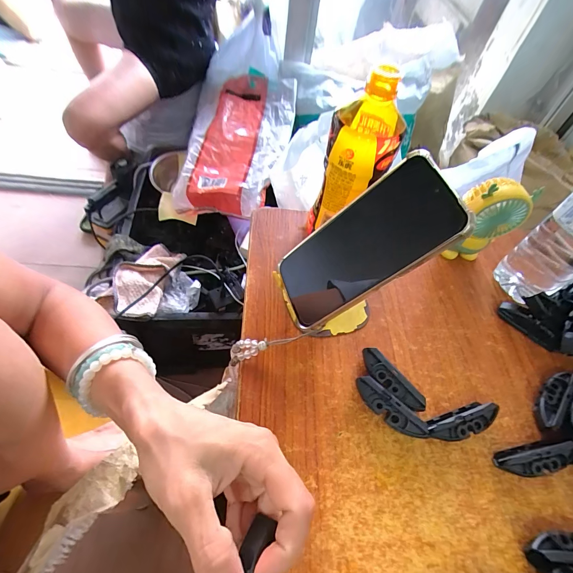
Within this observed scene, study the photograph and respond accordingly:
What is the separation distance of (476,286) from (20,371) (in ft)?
1.494

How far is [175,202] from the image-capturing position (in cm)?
78.6

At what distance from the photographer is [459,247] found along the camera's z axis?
40.5cm

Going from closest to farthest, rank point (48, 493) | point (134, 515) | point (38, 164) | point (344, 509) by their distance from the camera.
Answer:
point (344, 509)
point (48, 493)
point (134, 515)
point (38, 164)

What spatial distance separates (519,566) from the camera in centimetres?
24.5

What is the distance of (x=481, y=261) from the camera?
43.2 cm

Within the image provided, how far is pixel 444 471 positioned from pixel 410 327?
5.45 inches

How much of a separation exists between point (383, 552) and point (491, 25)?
175.6 cm

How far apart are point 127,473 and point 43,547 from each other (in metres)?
0.065

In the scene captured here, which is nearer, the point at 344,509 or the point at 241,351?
the point at 344,509

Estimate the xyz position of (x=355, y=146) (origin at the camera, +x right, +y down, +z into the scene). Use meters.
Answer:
(0.063, -0.128, 0.295)

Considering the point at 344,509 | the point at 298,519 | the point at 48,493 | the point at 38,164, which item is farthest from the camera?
the point at 38,164

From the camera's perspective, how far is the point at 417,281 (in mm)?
391

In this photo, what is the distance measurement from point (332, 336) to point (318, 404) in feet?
0.235

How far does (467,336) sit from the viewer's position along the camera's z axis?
0.359 metres

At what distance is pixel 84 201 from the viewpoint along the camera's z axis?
121.2cm

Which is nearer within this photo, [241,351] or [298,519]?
[298,519]

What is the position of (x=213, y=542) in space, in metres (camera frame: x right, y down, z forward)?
(-0.034, 0.120, 0.152)

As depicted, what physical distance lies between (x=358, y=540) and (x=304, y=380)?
12.6 cm

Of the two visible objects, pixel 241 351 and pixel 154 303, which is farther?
pixel 154 303

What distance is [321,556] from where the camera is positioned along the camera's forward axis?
0.770ft

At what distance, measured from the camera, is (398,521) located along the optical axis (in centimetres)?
25.2

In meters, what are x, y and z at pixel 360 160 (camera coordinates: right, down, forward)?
(0.069, -0.117, 0.301)
